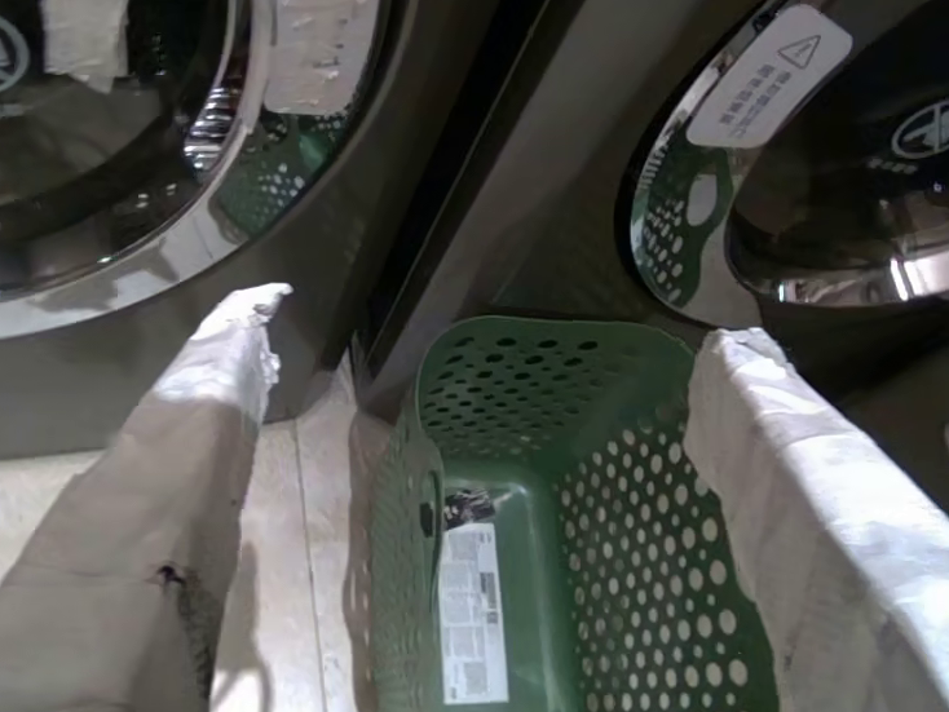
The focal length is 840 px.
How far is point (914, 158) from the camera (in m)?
0.600
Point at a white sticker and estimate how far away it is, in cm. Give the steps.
Location: (467, 573)
Opposite edges: (467, 525), (476, 703)
Size in pixels = sqrt((476 - 467)^2 + (703 - 525)^2) = 178 px
Physical size ≈ 18.7 cm
Distance from the camera = focal length * physical size / size in pixels = 840 * 18.7 / 178 = 88.2 cm
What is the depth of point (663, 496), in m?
0.742
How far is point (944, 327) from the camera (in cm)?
87.0
